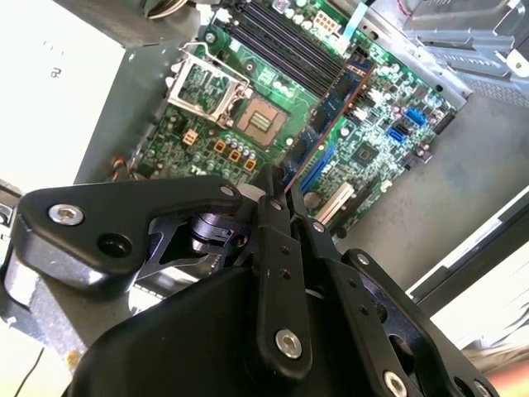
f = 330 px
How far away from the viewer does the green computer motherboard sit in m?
0.328

